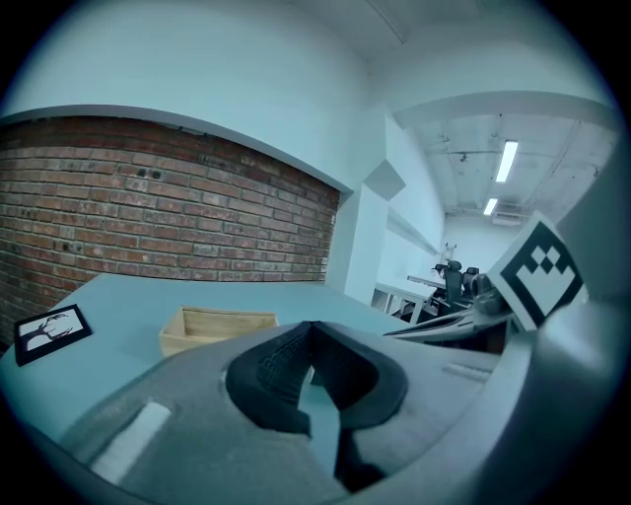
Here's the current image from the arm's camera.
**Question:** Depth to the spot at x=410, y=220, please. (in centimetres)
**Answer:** 178.2 cm

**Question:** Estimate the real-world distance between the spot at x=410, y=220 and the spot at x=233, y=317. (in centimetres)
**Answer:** 218.3 cm

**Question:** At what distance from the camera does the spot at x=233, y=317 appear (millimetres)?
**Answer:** 304 mm

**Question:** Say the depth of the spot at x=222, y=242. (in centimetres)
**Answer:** 63.2 cm

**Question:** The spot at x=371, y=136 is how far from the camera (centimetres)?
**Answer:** 84.7 cm

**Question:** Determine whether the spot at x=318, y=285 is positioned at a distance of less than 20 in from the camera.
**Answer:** No

